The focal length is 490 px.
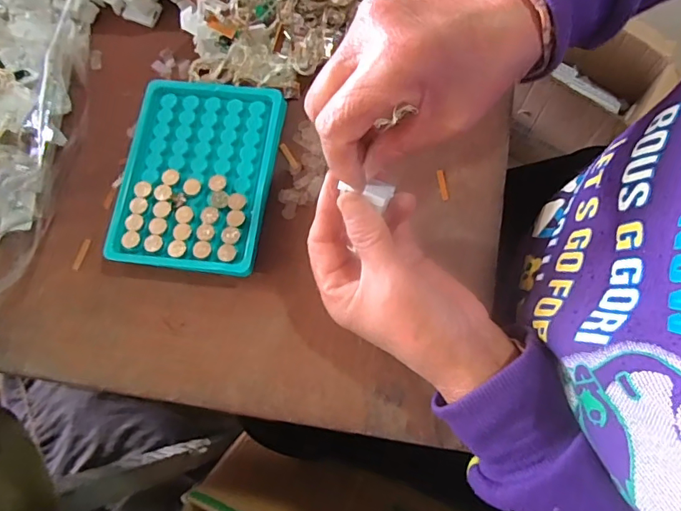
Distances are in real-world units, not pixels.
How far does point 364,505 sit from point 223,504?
0.15 m

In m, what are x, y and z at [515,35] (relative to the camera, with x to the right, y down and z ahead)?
(0.078, -0.098, 0.210)

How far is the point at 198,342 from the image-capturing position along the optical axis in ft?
1.07

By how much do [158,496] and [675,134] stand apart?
0.78 meters

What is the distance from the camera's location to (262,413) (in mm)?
308

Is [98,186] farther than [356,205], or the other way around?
[98,186]

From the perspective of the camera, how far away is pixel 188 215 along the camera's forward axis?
326 millimetres

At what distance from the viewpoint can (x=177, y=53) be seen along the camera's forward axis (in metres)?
0.39

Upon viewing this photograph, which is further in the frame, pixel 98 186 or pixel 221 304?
pixel 98 186

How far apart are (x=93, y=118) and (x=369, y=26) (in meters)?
0.26

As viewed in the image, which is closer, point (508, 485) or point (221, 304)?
point (508, 485)

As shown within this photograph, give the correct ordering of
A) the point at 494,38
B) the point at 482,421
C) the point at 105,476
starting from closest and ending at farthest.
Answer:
the point at 494,38
the point at 482,421
the point at 105,476

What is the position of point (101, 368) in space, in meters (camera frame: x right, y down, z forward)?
(-0.152, 0.072, 0.329)

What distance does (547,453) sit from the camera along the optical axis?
0.800 feet

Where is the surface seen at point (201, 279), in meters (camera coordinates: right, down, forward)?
(-0.091, 0.016, 0.334)

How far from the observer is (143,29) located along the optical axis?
1.300 feet

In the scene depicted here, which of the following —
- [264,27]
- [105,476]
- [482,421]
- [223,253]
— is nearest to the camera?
[482,421]

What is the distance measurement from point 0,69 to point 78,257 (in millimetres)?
124

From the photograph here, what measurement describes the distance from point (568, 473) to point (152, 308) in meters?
0.27

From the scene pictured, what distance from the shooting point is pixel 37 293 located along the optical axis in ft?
1.14

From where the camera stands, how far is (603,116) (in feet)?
2.62

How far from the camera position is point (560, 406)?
0.25m
